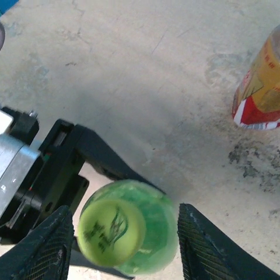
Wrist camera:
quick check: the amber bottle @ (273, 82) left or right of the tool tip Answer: Confirmed: right.
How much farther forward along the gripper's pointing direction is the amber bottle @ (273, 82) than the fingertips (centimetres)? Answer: I'd say 16.3 centimetres.
